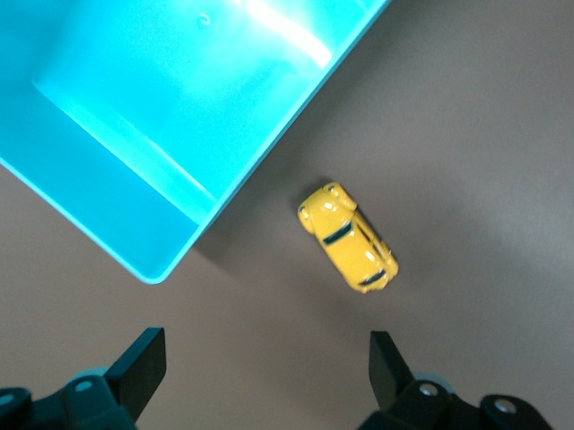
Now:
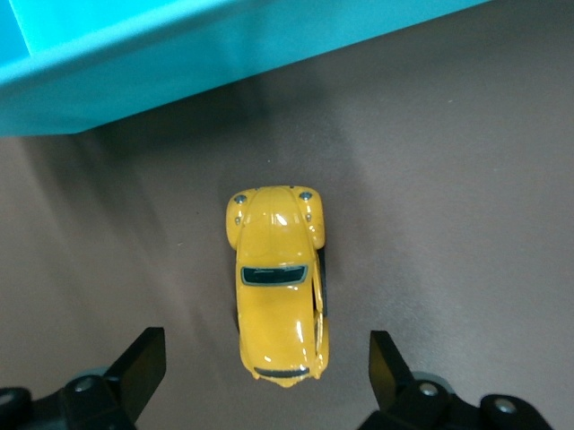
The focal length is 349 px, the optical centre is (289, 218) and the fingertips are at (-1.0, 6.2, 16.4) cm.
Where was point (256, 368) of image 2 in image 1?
[360, 284]
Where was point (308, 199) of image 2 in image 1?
[333, 189]
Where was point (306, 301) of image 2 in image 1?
[361, 237]
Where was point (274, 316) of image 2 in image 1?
[350, 253]
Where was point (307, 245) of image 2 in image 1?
[345, 211]
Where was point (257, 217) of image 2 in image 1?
[315, 212]
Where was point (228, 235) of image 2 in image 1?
[306, 229]
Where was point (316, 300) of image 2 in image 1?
[367, 234]
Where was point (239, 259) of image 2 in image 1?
[318, 237]
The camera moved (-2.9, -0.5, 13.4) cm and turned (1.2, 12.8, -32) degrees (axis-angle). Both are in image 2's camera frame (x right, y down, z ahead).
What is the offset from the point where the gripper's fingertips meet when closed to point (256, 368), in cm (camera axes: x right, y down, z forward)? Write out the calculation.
In image 1: (360, 284)
Lens distortion: small
Corrected for the turn = (360, 284) rotated by (-1.2, -12.8, 32) degrees = (238, 297)
Shift in y = 297 - 368 = -71 px
Pixels from centre = 297 - 218 = 79 px
Depth = (focal length * move down - pixels from centre * move ahead) / shift = (349 * (-0.5) - 79 * 13.4) / (-71) = (-174.5 - 1058.6) / (-71) = -1233.1 / (-71) = 17.4 cm
Right of the camera = (x - centre x) * depth / focal length = (256 - 289) * 17.4 / 349 = -1.6 cm
Down from the camera = (y - centre y) * depth / focal length = (368 - 218) * 17.4 / 349 = 7.5 cm
From the fingertips = (right, down, depth) - fingertips = (-1.6, 7.5, 17.4) - (-1.0, 6.2, 16.4) = (-0.6, 1.3, 1.0) cm
Between the fingers? maybe
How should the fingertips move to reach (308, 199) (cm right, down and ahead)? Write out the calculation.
In image 1: (333, 189)
Lens distortion: small
Corrected for the turn = (333, 189) rotated by (-1.2, -12.8, 32) degrees = (265, 202)
Shift in x = 265 - 308 = -43 px
Pixels from centre = 265 - 289 = -24 px
Depth = (focal length * move right - pixels from centre * move ahead) / shift = (349 * (-2.9) - (-24) * 13.4) / (-43) = (-1012.1 - (-321.6)) / (-43) = -690.5 / (-43) = 16.1 cm
Right of the camera = (x - centre x) * depth / focal length = (308 - 289) * 16.1 / 349 = 0.9 cm
Down from the camera = (y - centre y) * depth / focal length = (199 - 218) * 16.1 / 349 = -0.9 cm
From the fingertips = (right, down, depth) - fingertips = (0.9, -0.9, 16.1) - (-1.0, 6.2, 16.4) = (1.9, -7.1, -0.3) cm
Between the fingers? no
